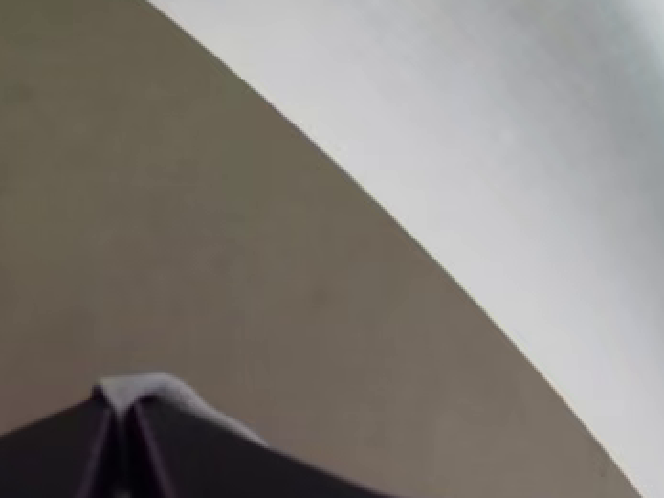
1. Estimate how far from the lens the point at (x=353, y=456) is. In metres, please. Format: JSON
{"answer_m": 0.257}
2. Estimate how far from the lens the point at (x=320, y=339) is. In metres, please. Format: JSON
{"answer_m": 0.262}
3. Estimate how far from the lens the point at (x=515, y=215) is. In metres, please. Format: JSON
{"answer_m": 0.416}
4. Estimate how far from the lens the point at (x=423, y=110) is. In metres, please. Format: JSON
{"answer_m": 0.370}
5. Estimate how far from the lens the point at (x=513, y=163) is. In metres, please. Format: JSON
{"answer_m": 0.385}
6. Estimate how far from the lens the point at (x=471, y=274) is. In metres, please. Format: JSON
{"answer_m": 0.468}
